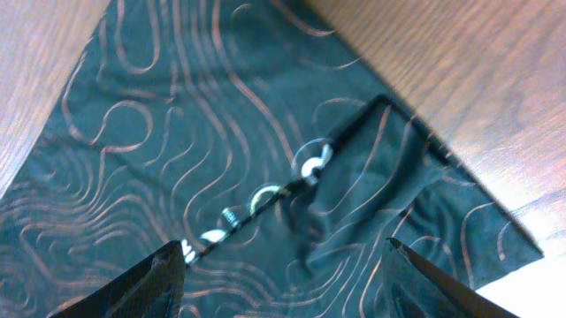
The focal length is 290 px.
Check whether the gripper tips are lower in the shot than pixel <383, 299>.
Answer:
no
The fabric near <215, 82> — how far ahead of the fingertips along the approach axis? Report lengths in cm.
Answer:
14.8
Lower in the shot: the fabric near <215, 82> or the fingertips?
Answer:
the fingertips
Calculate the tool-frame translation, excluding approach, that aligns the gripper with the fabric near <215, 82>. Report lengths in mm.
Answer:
50 left, 33 up
